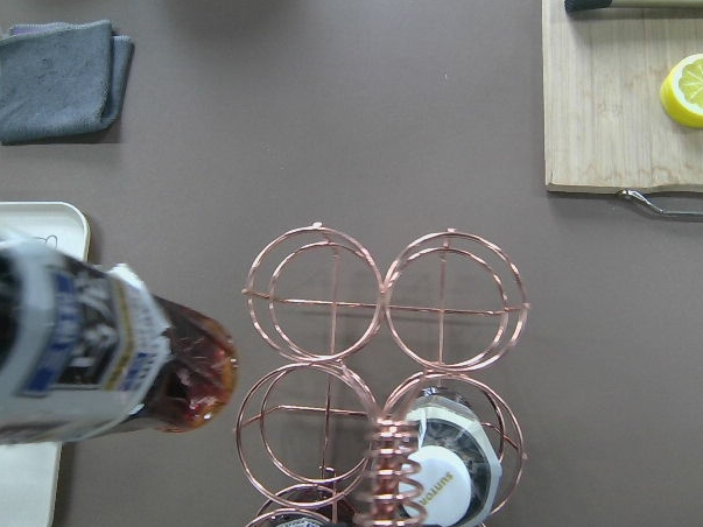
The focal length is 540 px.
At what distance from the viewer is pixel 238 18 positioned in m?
0.548

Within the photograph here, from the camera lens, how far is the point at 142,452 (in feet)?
1.491

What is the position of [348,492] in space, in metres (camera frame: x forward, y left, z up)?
(0.421, 0.003, -0.178)

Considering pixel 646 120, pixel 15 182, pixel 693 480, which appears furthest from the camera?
pixel 15 182

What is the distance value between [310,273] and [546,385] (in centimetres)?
21.8

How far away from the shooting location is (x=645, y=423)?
0.432m

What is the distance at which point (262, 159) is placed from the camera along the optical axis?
0.510 metres

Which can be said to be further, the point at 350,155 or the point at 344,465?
the point at 350,155

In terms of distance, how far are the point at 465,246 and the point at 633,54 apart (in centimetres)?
23.6

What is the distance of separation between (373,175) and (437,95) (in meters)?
0.099

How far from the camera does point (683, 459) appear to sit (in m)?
0.423

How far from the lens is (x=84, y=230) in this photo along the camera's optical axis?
1.629ft

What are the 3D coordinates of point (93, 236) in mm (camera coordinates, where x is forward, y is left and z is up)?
(504, 241, 26)

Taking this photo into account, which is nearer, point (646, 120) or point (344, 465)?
point (344, 465)

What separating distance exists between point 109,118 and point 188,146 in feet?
0.272

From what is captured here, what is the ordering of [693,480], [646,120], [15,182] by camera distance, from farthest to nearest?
[15,182] > [646,120] > [693,480]

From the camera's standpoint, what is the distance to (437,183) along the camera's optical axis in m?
0.491

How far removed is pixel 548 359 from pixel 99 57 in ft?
1.670

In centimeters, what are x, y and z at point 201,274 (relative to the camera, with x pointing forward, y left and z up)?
(48.8, 13.6, -1.0)

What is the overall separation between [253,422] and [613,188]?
36.6 cm

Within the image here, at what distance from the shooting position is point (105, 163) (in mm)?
521

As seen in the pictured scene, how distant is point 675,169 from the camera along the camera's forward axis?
0.467 m
